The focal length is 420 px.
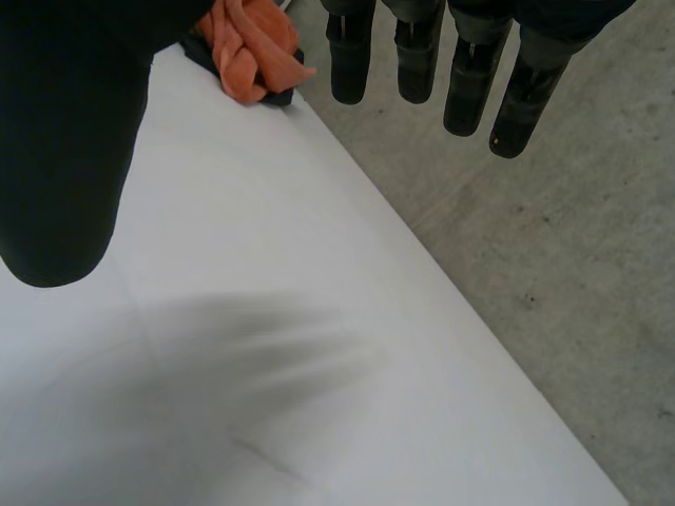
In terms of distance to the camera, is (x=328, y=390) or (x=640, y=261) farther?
(x=640, y=261)

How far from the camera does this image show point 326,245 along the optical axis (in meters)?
0.427

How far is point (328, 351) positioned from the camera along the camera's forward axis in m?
0.302

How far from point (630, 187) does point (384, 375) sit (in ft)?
1.488

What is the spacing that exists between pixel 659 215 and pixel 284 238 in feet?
1.605

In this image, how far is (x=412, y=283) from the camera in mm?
532

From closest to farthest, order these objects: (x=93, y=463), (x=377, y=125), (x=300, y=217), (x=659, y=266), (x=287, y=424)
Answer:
(x=93, y=463)
(x=287, y=424)
(x=300, y=217)
(x=659, y=266)
(x=377, y=125)

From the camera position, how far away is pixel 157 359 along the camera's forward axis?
7.94 inches

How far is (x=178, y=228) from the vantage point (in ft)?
0.925

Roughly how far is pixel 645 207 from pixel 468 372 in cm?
33.1

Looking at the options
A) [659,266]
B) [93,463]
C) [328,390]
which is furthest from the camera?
[659,266]

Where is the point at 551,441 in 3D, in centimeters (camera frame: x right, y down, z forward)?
(25.6, 22.6, 48.6)

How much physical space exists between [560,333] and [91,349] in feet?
1.940

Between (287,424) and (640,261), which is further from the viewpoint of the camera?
(640,261)

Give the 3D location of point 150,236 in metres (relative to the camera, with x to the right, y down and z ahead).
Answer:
(-0.114, -0.008, 0.258)

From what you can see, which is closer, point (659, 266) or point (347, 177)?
point (659, 266)

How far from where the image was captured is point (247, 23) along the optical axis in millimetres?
534

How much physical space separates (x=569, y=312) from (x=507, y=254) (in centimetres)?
11.6

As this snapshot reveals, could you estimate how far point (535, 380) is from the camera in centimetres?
59.8

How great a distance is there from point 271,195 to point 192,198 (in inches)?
4.37

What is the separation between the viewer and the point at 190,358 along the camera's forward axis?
0.706 feet

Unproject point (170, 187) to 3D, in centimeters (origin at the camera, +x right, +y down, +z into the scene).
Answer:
(-12.2, -4.7, 30.8)

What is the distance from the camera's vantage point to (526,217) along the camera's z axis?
0.618 metres
